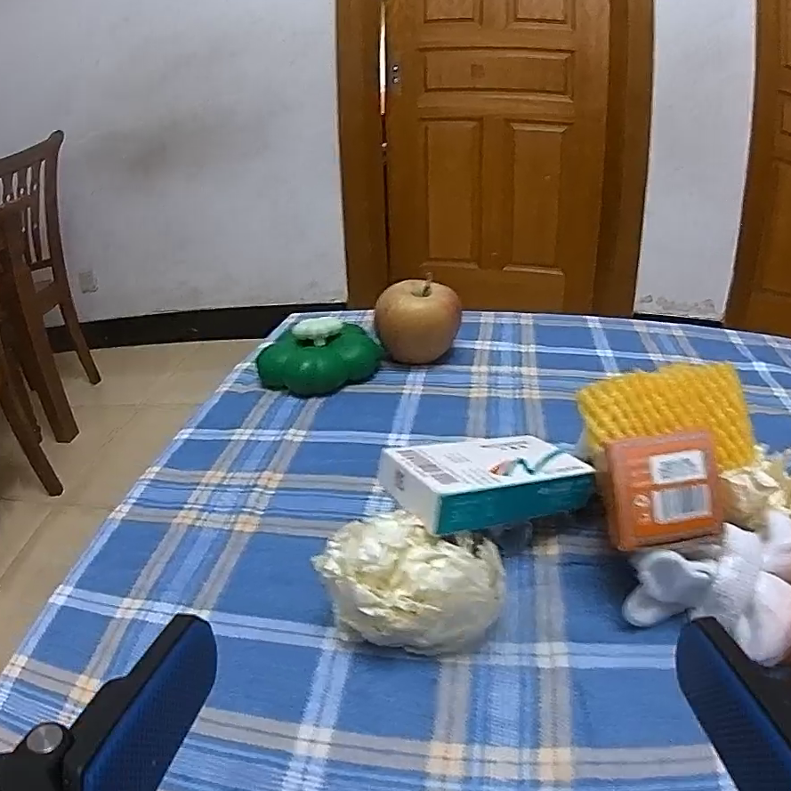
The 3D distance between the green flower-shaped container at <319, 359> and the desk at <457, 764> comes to 0.295 m.
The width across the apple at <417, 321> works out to 0.066 m.
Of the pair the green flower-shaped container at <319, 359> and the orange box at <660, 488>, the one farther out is the green flower-shaped container.
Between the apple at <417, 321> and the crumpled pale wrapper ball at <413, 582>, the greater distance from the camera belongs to the apple.
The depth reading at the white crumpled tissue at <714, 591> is 0.192 m.
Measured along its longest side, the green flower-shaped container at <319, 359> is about 0.094 m.
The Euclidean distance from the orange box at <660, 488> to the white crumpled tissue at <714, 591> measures 0.047 m.
